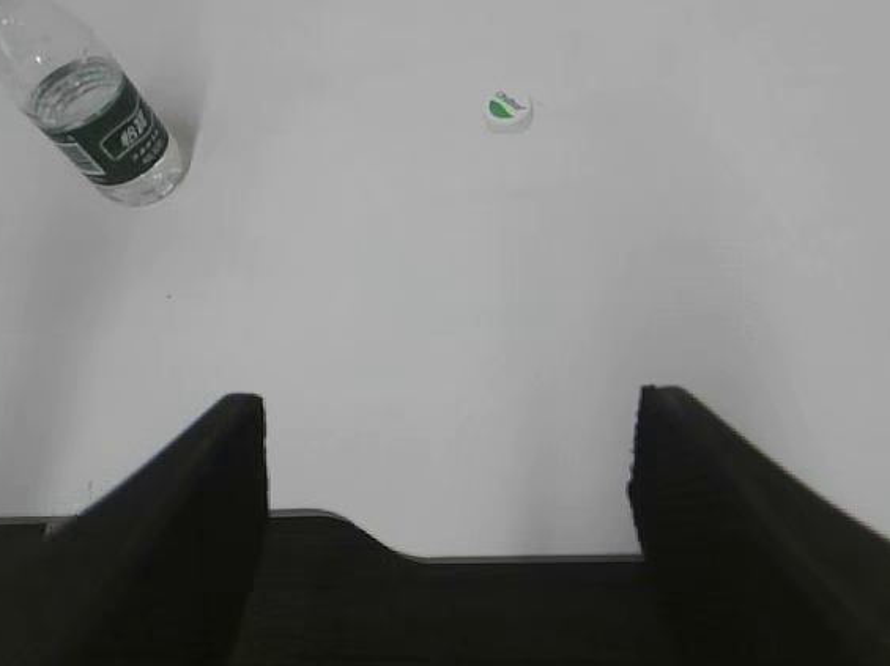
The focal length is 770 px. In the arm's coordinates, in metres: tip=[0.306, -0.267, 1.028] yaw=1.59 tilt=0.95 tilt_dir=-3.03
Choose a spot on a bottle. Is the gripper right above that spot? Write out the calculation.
Bottle: at (48, 59)
Spot straight below the gripper: (520, 631)
Offset right in the picture ≈ -0.231 m
Offset up in the picture ≈ 0.278 m
Picture right, in the arm's axes = (cos(yaw), sin(yaw)) = (cos(1.59), sin(1.59)) = (-0.019, 1.000)
Picture up, in the arm's axes = (-sin(yaw), cos(yaw)) = (-1.000, -0.019)
Move = offset right * picture right + offset up * picture up = -0.231 * (-0.019, 1.000) + 0.278 * (-1.000, -0.019) = (-0.274, -0.236) m
Goal = tip + move = (0.306, -0.267) + (-0.274, -0.236) = (0.032, -0.503) m
Distance to move = sqrt((-0.274)^2 + (-0.236)^2) = 0.362 m
Lined up (within 0.02 m)? 0.362 >= 0.02, so no
